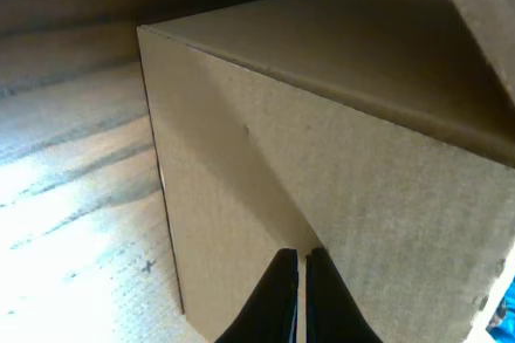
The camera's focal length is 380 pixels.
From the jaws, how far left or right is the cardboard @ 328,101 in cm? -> 0.6 centimeters right
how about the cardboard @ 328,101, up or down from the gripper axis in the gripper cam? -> Up
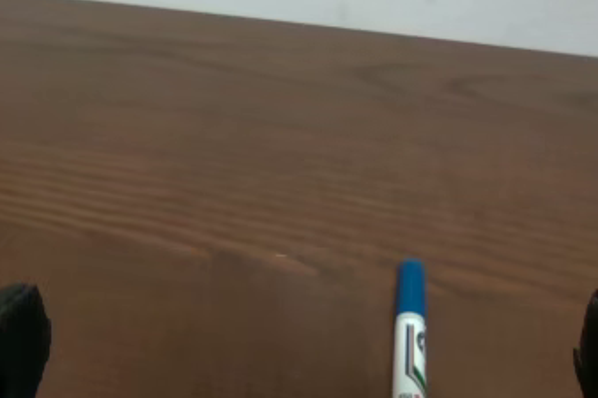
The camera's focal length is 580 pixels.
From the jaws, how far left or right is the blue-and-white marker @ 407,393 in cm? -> 4.3 centimeters right
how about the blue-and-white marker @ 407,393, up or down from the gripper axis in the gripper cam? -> Down
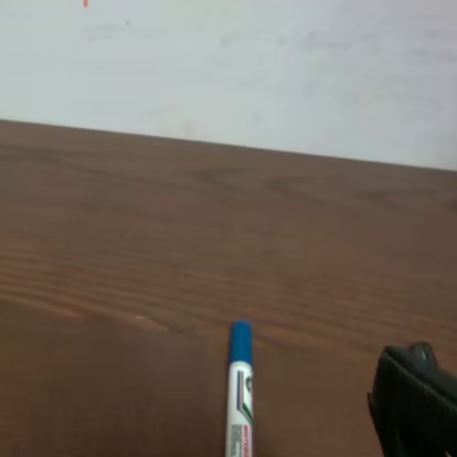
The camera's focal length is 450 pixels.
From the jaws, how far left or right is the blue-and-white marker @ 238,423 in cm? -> 4.3 centimeters right
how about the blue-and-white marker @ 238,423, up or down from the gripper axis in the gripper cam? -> Down
